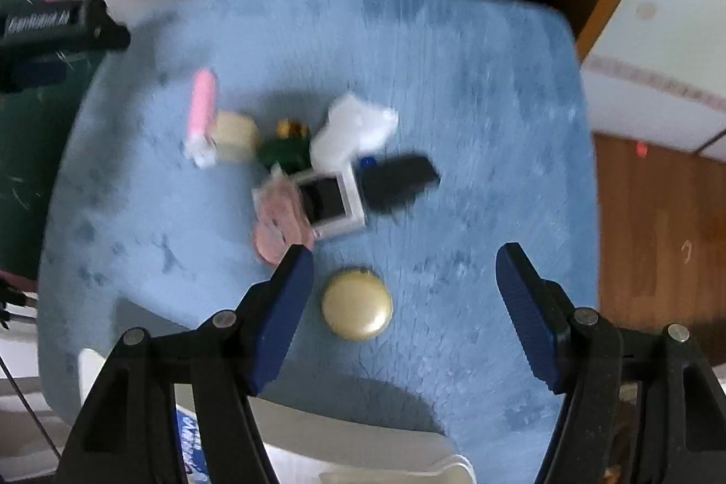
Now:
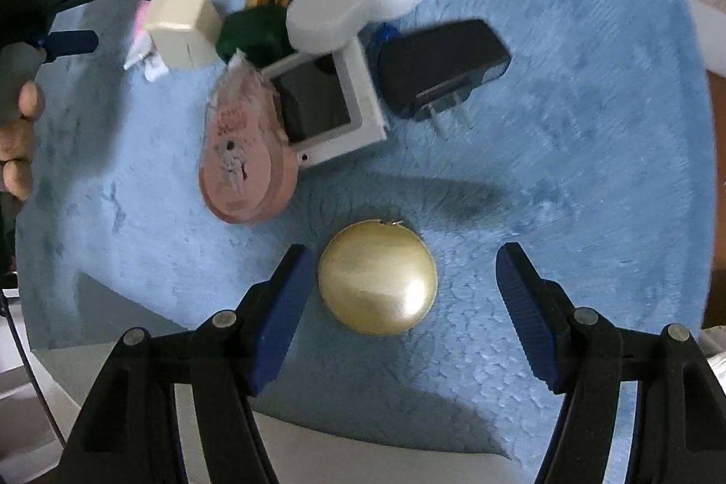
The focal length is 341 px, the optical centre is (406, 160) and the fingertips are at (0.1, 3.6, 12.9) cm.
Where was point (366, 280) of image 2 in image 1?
[349, 305]
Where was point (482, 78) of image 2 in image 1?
[424, 189]
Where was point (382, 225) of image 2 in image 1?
[361, 274]
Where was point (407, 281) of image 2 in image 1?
[374, 307]
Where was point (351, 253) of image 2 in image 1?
[341, 289]
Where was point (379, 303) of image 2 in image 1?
[356, 319]
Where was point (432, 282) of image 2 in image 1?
[390, 309]
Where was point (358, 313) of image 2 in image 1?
[343, 325]
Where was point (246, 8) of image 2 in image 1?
[282, 137]
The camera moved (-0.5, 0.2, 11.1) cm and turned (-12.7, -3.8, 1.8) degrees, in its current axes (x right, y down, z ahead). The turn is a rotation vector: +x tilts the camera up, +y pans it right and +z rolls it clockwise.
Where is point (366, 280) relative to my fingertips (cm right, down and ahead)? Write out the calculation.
In image 1: (349, 305)
Lens distortion: too large to triangulate
Depth by eye ≈ 13.7 cm
Right of the camera ≈ -1.7 cm
Down from the camera ≈ 5.1 cm
From the fingertips = (right, down, depth) − fingertips = (-1.7, 5.1, 13.7) − (0.1, 3.6, 12.9) = (-1.8, 1.5, 0.8) cm
Between the fingers? maybe
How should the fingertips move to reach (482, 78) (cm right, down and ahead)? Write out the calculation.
In image 1: (424, 189)
Lens distortion: too large to triangulate
Depth by eye ≈ 14.8 cm
Right of the camera ≈ 3.4 cm
Down from the camera ≈ -3.7 cm
From the fingertips = (right, down, depth) − fingertips = (3.4, -3.7, 14.8) − (0.1, 3.6, 12.9) = (3.3, -7.3, 1.9) cm
Between the fingers? no
